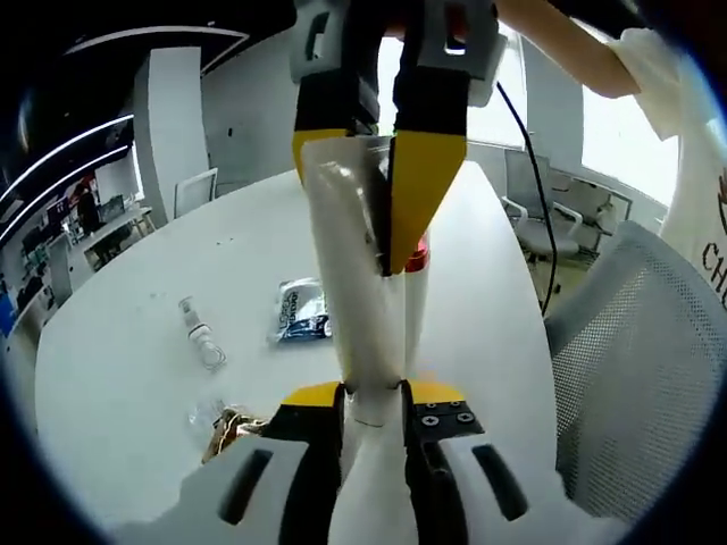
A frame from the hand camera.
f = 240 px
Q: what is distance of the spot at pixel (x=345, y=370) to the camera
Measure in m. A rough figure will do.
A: About 0.10 meters.
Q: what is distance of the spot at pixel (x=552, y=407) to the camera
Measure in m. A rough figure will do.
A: About 0.14 meters.
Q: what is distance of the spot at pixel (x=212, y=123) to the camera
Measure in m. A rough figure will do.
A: About 2.43 meters.
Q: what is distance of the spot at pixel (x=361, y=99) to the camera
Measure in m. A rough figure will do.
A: About 0.07 meters.
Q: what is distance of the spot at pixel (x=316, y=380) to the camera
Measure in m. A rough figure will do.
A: About 0.20 meters.
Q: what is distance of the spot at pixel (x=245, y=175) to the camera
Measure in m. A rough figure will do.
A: About 2.79 meters.
